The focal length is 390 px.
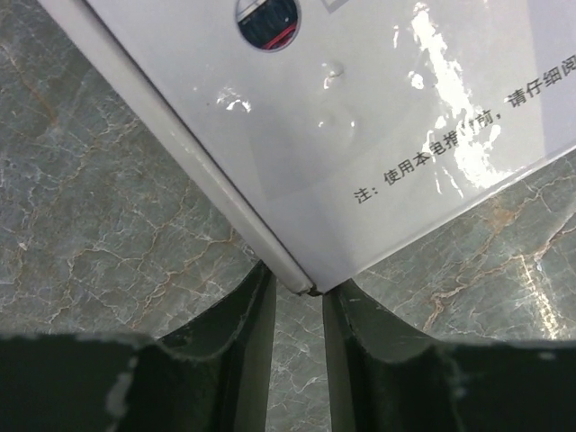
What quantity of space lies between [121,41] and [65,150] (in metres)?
0.09

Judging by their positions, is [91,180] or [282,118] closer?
[282,118]

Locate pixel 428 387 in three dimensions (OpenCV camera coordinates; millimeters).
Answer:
(14, 17, 38)

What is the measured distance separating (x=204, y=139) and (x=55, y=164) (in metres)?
0.10

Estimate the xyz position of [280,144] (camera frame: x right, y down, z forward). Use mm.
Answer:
(-2, -16, 90)

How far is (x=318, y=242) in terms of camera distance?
104mm

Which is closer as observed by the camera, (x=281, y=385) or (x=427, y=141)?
(x=427, y=141)

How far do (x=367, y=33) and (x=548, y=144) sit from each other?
56 millimetres

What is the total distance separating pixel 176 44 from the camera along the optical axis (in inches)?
3.21

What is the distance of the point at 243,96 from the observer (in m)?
0.09

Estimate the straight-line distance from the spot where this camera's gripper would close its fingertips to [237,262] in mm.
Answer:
36

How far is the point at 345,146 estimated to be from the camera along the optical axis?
3.59 inches

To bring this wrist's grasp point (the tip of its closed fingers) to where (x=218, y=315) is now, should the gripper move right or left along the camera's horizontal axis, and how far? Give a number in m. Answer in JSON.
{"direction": "left", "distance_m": 0.020}

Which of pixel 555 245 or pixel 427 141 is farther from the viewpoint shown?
pixel 555 245

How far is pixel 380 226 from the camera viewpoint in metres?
0.10

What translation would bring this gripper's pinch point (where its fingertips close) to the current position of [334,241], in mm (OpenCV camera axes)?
(8, -12, -45)

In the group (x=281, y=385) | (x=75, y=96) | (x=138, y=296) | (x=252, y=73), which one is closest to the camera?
(x=252, y=73)

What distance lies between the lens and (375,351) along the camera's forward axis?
2.52 inches

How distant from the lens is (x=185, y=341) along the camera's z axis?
0.07 meters

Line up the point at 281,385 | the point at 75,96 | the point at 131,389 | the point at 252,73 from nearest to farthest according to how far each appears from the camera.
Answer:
the point at 131,389, the point at 252,73, the point at 75,96, the point at 281,385

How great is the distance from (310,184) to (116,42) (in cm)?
5.2

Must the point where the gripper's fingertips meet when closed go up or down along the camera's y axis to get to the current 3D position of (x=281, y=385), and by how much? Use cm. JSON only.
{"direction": "down", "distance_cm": 7.0}

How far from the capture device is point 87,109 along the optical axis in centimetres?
14.9

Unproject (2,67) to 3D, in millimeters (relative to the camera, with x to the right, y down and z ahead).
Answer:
(-103, -54, 143)

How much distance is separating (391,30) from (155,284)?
146mm

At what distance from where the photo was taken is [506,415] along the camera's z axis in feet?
0.10
